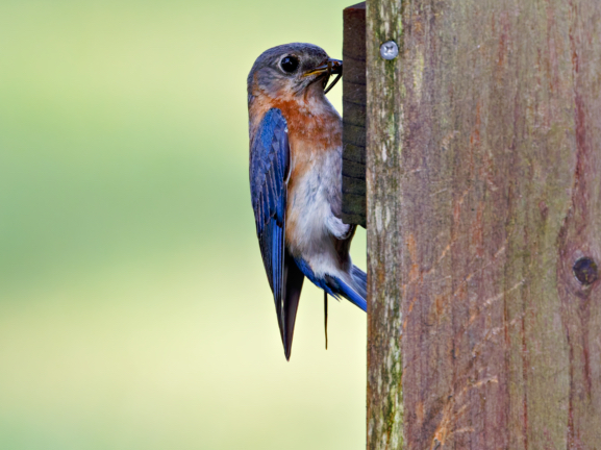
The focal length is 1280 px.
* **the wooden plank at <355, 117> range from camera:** 46cm
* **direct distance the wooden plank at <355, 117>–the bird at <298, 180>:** 11cm
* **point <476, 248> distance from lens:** 42cm
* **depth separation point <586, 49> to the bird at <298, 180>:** 16cm
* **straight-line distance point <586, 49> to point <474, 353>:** 11cm
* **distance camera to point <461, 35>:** 41cm
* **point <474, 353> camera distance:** 42cm
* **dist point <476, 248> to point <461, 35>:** 7cm
